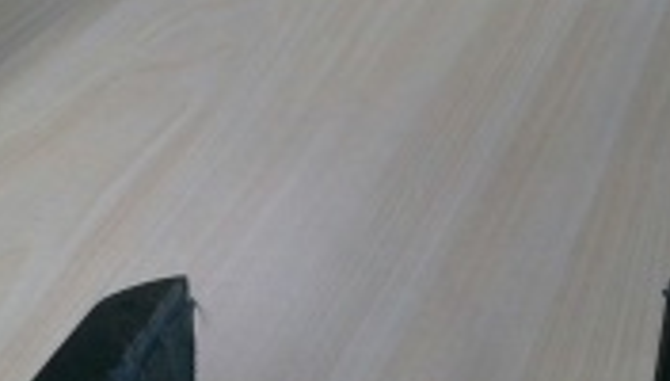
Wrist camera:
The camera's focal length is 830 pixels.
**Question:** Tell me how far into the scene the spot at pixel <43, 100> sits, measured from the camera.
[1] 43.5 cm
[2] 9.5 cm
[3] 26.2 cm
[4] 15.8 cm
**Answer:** [3]

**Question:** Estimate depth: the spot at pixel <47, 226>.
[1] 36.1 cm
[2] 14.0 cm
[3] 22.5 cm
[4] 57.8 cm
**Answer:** [3]

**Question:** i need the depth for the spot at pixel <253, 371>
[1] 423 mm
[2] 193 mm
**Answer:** [2]

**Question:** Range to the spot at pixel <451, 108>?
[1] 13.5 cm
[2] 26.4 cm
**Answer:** [2]

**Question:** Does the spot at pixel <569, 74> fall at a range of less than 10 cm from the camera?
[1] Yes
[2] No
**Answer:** [2]

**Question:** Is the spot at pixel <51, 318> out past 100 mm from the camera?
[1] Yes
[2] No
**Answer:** [1]

